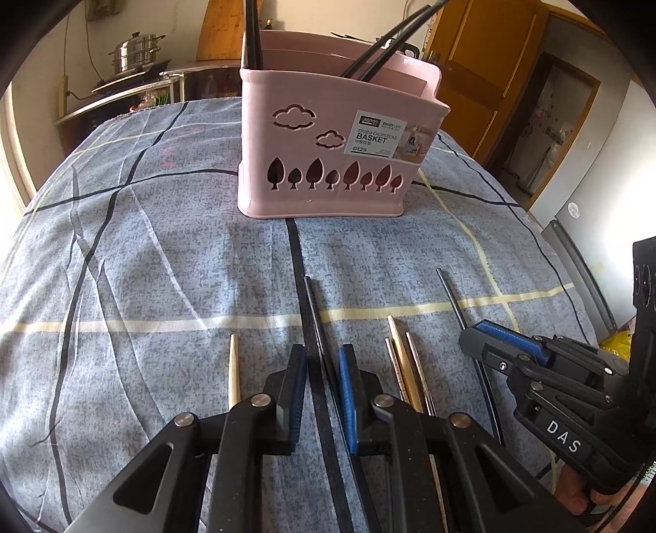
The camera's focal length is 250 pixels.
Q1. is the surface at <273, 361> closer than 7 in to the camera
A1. Yes.

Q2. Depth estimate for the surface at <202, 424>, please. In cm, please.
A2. 6.9 cm.

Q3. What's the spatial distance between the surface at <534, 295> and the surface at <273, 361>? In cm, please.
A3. 25.6 cm.

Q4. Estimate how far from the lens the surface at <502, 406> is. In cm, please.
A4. 12.5 cm.

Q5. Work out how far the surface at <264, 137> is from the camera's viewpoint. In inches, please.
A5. 5.2 in.

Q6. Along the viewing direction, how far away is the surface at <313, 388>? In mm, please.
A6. 119 mm.

